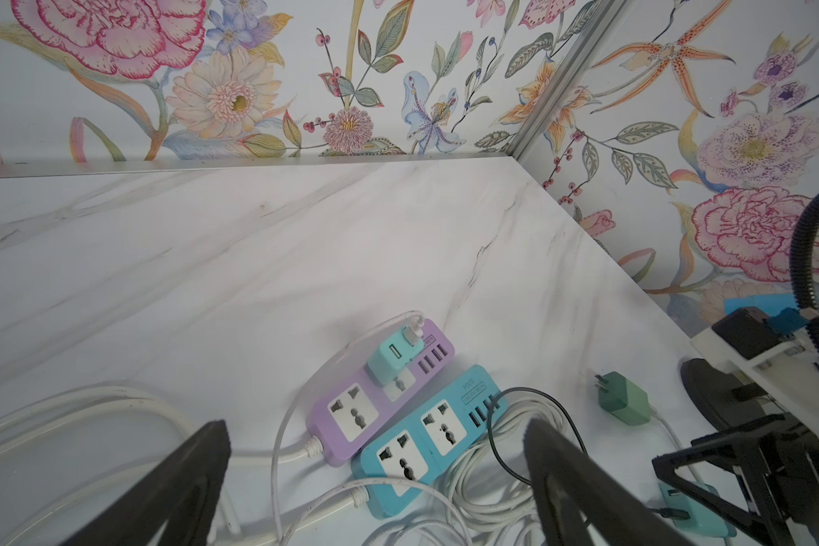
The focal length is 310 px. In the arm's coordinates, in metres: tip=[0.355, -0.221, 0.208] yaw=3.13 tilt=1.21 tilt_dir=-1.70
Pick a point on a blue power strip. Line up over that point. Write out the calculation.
Blue power strip: at (423, 444)
Where the gripper would land: (309, 502)
Error right in the image ≈ 0.089 m
Error up in the image ≈ 0.039 m
Image right, in the arm's axes = (cos(yaw), sin(yaw)) = (cos(3.13), sin(3.13)) = (-1.000, 0.012)
Image up, in the arm's axes = (-sin(yaw), cos(yaw)) = (-0.012, -1.000)
Move = error right · image right + error up · image up = 0.089 · (-1.000, 0.012) + 0.039 · (-0.012, -1.000) = (-0.089, -0.038) m
New position = tip + move = (0.355, -0.221) + (-0.089, -0.038) = (0.266, -0.259) m
Distance to move = √((-0.089)² + (-0.038)²) = 0.097 m
Lined up to begin with (within 0.02 m)? 0.097 ≥ 0.02, so no
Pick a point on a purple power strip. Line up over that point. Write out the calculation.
Purple power strip: at (350, 414)
Where the gripper would land: (309, 502)
Error right in the image ≈ 0.025 m
Error up in the image ≈ 0.057 m
Image right, in the arm's axes = (cos(yaw), sin(yaw)) = (cos(3.13), sin(3.13)) = (-1.000, 0.012)
Image up, in the arm's axes = (-sin(yaw), cos(yaw)) = (-0.012, -1.000)
Move = error right · image right + error up · image up = 0.025 · (-1.000, 0.012) + 0.057 · (-0.012, -1.000) = (-0.026, -0.057) m
New position = tip + move = (0.355, -0.221) + (-0.026, -0.057) = (0.329, -0.278) m
Distance to move = √((-0.026)² + (-0.057)²) = 0.063 m
Lined up to begin with (within 0.02 m)? 0.063 ≥ 0.02, so no
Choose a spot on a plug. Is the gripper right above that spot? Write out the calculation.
Plug: at (623, 399)
Where the gripper would land: (309, 502)
Error right in the image ≈ 0.351 m
Error up in the image ≈ 0.102 m
Image right, in the arm's axes = (cos(yaw), sin(yaw)) = (cos(3.13), sin(3.13)) = (-1.000, 0.012)
Image up, in the arm's axes = (-sin(yaw), cos(yaw)) = (-0.012, -1.000)
Move = error right · image right + error up · image up = 0.351 · (-1.000, 0.012) + 0.102 · (-0.012, -1.000) = (-0.352, -0.098) m
New position = tip + move = (0.355, -0.221) + (-0.352, -0.098) = (0.003, -0.319) m
Distance to move = √((-0.352)² + (-0.098)²) = 0.365 m
Lined up (within 0.02 m)? 0.365 ≥ 0.02, so no
